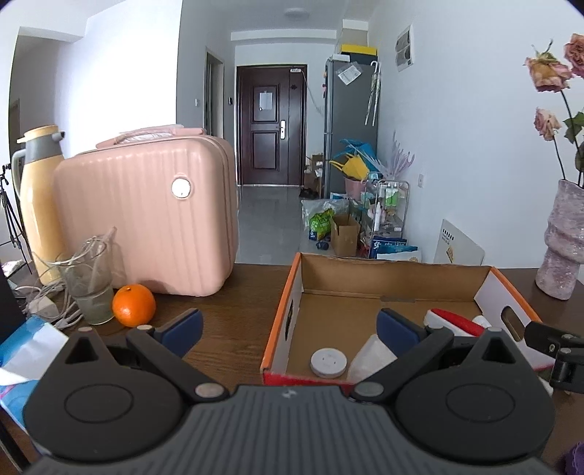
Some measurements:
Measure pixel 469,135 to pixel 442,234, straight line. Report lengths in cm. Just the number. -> 55.1
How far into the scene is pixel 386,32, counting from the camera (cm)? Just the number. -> 193.4
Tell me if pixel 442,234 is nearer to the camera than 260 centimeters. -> Yes.
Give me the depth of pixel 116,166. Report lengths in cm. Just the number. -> 29.7
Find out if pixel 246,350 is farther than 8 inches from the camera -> Yes.
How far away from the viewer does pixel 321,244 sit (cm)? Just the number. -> 236.0
